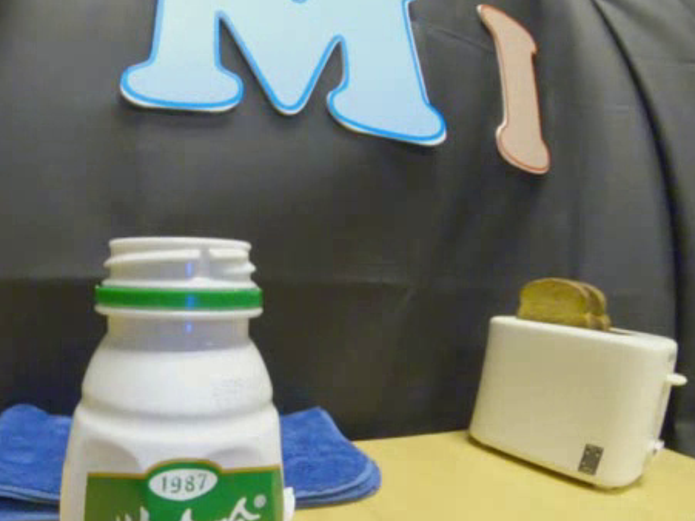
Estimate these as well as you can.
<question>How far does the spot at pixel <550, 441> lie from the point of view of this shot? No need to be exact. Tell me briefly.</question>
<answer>47 centimetres.</answer>
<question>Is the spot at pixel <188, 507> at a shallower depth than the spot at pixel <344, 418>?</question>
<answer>yes</answer>
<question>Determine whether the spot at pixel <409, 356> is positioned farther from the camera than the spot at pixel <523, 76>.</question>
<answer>no</answer>
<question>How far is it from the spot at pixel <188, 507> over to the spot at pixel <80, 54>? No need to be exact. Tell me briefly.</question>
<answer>Somewhere around 48 centimetres.</answer>
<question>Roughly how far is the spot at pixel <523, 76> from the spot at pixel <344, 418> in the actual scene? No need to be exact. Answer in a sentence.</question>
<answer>It's about 67 centimetres.</answer>
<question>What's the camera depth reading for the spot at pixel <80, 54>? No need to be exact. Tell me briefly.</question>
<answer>40 centimetres, roughly.</answer>
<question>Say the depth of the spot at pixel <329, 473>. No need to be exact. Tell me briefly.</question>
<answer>39 centimetres or so.</answer>
